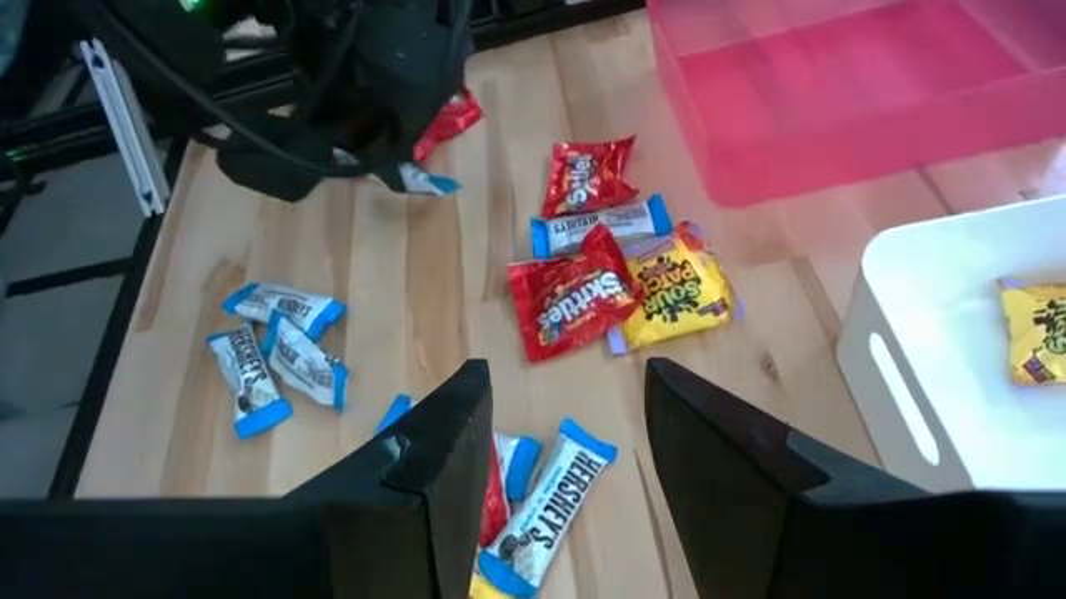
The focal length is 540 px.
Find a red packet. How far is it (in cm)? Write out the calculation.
Position in the image: (575, 292)
Edges: (518, 318), (627, 268)
Span in pixels = √((627 - 518)² + (318 - 268)²) = 120 px
Real span ≈ 7.5 cm
Depth = focal length · real span / span in pixels = 540 · 7.5 / 120 = 33.8 cm
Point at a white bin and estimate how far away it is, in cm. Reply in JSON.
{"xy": [916, 288], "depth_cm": 27.9}
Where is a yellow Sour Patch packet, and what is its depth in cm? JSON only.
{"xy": [690, 301], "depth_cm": 31.6}
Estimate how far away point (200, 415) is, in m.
0.362
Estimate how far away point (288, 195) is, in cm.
30.5
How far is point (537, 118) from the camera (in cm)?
44.8
